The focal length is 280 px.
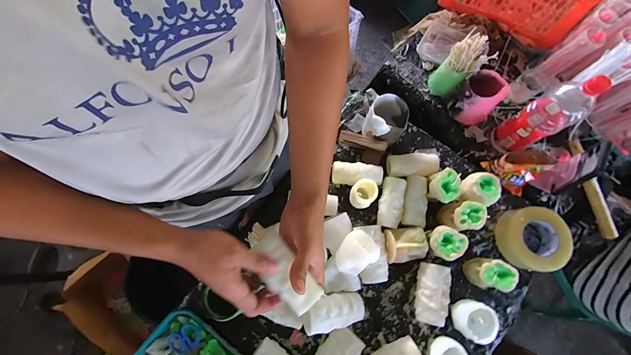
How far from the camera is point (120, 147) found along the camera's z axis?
0.940 ft

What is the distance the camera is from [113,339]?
1054mm

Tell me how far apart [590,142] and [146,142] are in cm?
98.2

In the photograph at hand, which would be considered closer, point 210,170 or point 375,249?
point 210,170

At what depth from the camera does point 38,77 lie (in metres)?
0.18

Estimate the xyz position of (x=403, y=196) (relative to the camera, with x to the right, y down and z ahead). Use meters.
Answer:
(0.197, 0.043, 0.628)

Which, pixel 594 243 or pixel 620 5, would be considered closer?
pixel 620 5

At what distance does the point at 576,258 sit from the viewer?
0.81 m

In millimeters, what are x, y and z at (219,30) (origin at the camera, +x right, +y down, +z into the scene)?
(-79, -121, 232)

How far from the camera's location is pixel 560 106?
580 millimetres

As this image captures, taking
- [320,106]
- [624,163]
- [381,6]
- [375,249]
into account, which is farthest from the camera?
[381,6]

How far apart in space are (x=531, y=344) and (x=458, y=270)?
0.99 m

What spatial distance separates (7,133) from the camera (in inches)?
7.94

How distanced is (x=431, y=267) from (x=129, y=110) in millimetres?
587

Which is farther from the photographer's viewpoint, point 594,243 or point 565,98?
point 594,243

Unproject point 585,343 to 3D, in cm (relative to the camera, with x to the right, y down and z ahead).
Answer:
(117.0, 72.1, 121.9)

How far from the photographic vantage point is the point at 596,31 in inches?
23.35

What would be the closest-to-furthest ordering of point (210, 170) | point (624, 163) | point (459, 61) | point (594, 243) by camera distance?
point (210, 170), point (459, 61), point (594, 243), point (624, 163)

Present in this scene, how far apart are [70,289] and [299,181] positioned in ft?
3.99

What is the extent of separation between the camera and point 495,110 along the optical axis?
72.0 centimetres

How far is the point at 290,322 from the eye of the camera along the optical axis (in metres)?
0.56

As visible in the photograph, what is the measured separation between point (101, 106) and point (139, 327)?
1.29 metres

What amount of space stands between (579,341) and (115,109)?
1792 mm
